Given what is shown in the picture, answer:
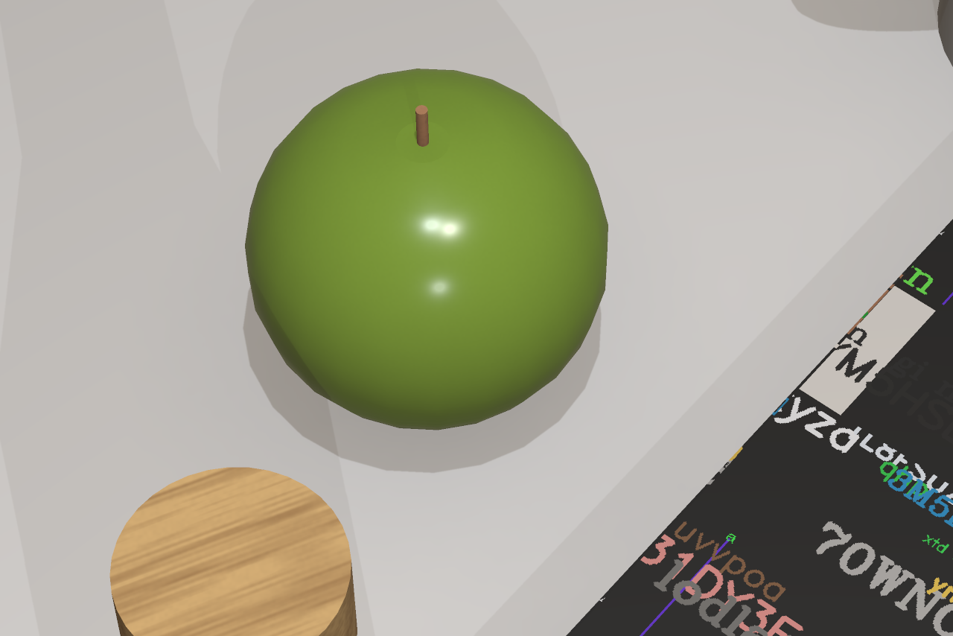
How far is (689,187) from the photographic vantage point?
0.707 meters

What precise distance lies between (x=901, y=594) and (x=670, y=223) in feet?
0.411

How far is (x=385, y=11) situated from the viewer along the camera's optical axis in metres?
0.741

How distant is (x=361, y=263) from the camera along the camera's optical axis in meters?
0.615

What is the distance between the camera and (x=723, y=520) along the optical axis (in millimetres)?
623

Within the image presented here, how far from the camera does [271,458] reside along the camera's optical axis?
663 millimetres

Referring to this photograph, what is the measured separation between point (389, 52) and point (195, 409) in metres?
0.113

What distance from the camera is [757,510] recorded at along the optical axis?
2.047ft

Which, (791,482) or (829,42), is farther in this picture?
(829,42)

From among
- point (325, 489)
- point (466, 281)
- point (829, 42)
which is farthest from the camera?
point (829, 42)

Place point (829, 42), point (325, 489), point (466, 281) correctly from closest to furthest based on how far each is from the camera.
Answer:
point (466, 281)
point (325, 489)
point (829, 42)

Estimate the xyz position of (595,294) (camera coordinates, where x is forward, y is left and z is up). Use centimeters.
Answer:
(63.9, -2.5, 0.5)

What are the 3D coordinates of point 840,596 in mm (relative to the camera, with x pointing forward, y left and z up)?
(611, -74, -56)

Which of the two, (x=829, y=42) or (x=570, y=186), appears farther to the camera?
(x=829, y=42)

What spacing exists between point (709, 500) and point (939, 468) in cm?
4.9

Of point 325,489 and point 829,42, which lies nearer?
point 325,489

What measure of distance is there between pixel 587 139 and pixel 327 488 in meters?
0.115

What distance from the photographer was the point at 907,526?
0.621 meters

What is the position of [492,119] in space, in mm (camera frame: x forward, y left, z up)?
(629, -3, 41)

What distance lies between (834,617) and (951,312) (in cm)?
8.2

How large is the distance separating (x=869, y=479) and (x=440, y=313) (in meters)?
0.096

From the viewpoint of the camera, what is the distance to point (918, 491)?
2.054ft

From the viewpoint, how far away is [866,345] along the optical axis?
25.53 inches
